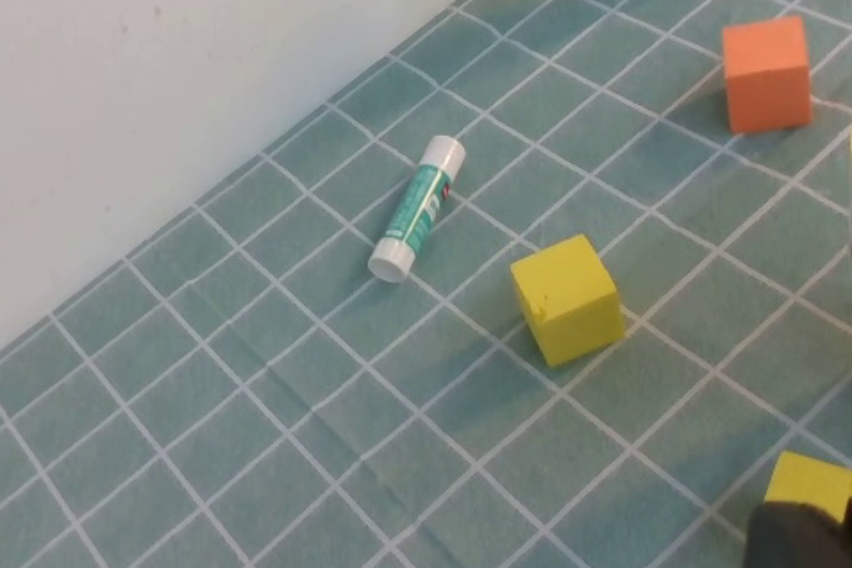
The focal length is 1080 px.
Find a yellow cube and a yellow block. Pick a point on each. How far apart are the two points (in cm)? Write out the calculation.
Yellow cube: pixel (565, 290), depth ≈ 44.3 cm
Yellow block: pixel (804, 481), depth ≈ 36.4 cm
Gap across the image ≈ 9.4 cm
Depth gap = 44.3 - 36.4 = 7.9 cm
Straight-line distance = sqrt(gap across the image^2 + depth gap^2) = sqrt(9.4^2 + 7.9^2) = 12.3 cm
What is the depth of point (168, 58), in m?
0.555
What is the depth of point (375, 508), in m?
0.448
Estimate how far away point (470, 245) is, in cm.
52.7
